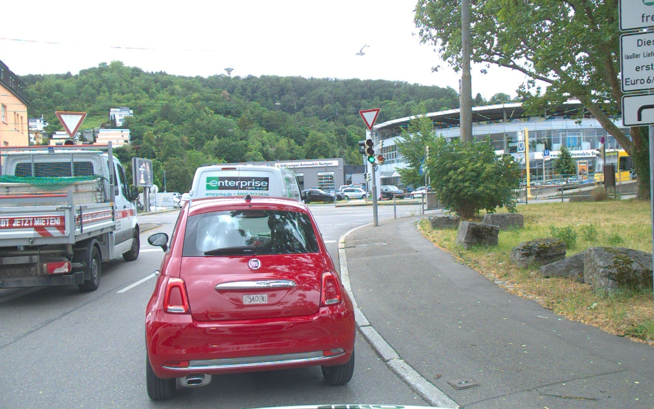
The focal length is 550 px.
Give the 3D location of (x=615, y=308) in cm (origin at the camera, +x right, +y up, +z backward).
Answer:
(319, -115, -619)

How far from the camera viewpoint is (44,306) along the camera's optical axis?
7625mm

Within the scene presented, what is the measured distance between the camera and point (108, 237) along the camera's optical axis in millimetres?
10173

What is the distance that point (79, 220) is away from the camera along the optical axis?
7.72 meters

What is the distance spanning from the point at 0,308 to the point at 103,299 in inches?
51.1

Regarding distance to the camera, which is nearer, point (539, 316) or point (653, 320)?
point (653, 320)

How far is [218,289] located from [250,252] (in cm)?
207

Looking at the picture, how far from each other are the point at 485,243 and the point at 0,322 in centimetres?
837

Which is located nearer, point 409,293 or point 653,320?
point 653,320

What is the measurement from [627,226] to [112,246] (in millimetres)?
11822

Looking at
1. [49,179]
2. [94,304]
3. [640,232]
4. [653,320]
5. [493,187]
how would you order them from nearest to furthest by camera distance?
[653,320] < [94,304] < [49,179] < [640,232] < [493,187]

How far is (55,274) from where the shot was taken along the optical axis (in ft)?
24.8

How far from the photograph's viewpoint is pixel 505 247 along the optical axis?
1089 centimetres

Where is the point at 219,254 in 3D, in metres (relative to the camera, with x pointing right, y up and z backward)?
(-0.83, -0.37, -4.05)

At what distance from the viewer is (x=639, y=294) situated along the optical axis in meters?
6.40

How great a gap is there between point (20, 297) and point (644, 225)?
13.7 metres

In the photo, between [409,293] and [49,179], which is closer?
[409,293]

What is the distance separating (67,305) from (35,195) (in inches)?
92.8

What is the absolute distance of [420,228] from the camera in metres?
16.6

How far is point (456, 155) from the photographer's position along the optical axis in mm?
18500

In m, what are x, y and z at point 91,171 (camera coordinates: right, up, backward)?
(-4.37, 0.52, -9.97)

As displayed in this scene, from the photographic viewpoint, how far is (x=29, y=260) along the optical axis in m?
9.29

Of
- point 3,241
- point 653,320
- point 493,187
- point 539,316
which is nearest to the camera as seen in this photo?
point 653,320
